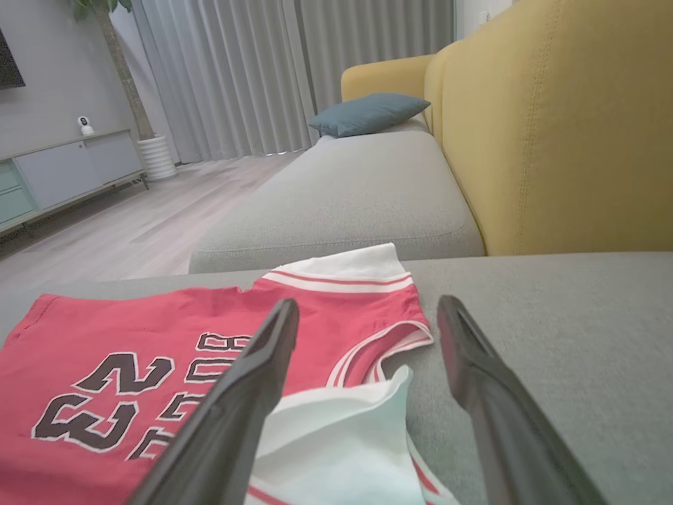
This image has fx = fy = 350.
| the spot at pixel column 413, row 469 z distance from camera | 6 inches |
| the spot at pixel column 256, row 92 z distance from camera | 145 inches |
| the spot at pixel column 506, row 209 z distance from camera | 20 inches |
| the spot at pixel column 327, row 291 z distance from camera | 13 inches |
| the spot at pixel column 271, row 294 z distance from camera | 13 inches |
| the spot at pixel column 410, row 76 z distance from camera | 101 inches |
| the spot at pixel column 51, row 245 distance to camera | 81 inches |
| Distance (the spot at pixel column 256, row 92, the spot at pixel column 271, row 294) | 150 inches |
